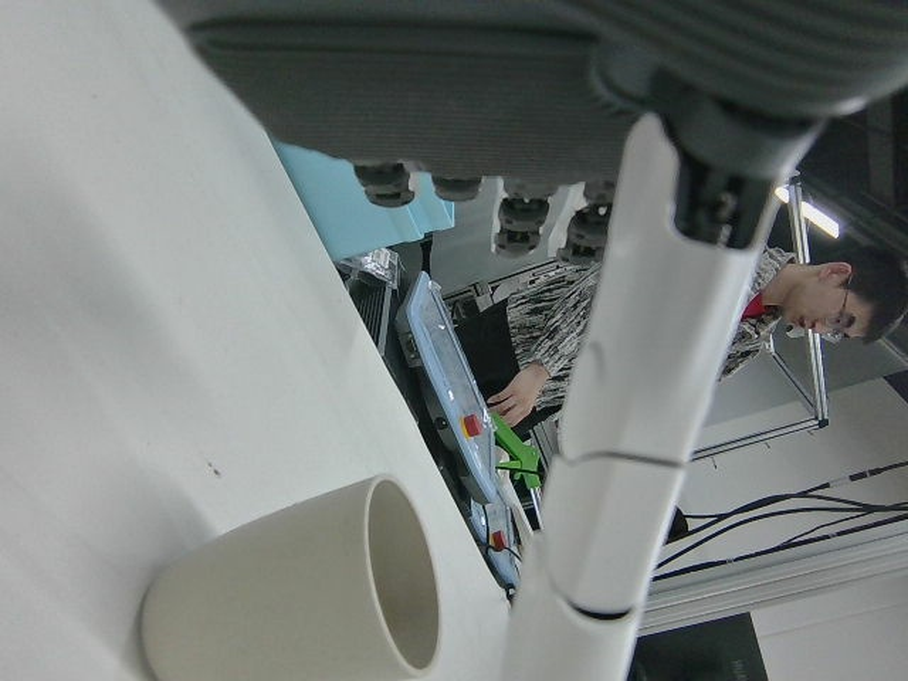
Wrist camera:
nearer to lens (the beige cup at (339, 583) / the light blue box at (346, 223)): beige cup
